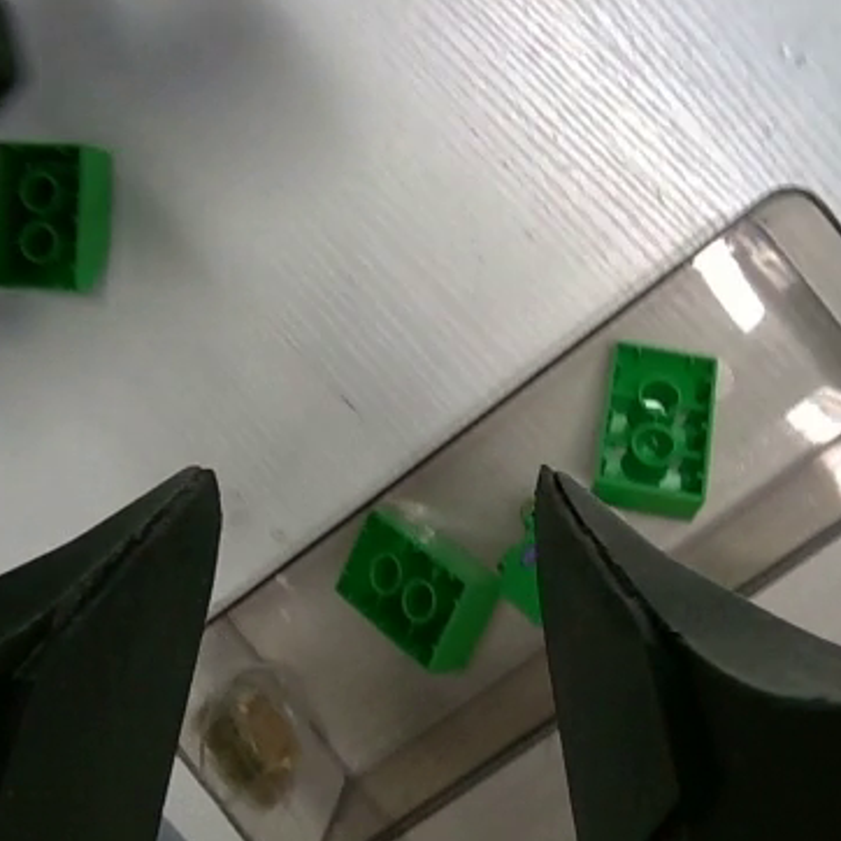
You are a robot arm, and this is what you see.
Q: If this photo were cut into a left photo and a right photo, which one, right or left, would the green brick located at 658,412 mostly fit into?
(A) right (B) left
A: A
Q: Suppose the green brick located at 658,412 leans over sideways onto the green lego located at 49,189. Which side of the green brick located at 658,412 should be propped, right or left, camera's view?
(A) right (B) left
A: B
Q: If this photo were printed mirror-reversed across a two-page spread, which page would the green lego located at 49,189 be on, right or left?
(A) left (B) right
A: B
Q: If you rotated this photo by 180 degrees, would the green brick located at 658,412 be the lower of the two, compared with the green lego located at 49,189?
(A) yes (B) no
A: B
